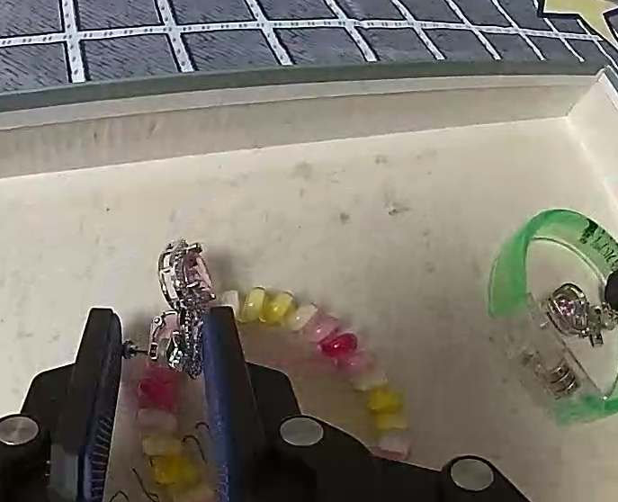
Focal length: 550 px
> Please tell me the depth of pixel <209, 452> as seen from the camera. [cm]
Somewhere near 12.5 centimetres.
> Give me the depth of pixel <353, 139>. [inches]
7.4 inches from the camera.
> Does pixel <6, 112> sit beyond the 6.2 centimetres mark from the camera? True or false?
True
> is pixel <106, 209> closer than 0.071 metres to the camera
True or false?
False
